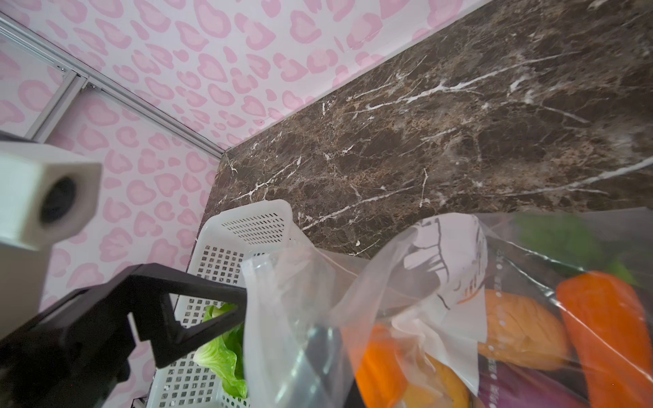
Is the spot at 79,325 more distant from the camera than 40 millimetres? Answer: yes
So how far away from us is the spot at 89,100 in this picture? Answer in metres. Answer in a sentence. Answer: From the lens, the spot at 89,100 is about 0.624 metres away.
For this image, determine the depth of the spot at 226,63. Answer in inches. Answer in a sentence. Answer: Measured from the camera, the spot at 226,63 is 21.9 inches away.
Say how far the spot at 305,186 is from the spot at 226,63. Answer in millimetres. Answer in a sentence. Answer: Measured point to point, the spot at 305,186 and the spot at 226,63 are 357 millimetres apart.
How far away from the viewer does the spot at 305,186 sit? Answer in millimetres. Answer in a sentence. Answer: The camera is separated from the spot at 305,186 by 476 millimetres.
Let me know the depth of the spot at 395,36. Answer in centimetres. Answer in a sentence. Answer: Seen from the camera, the spot at 395,36 lies at a depth of 45.4 centimetres.
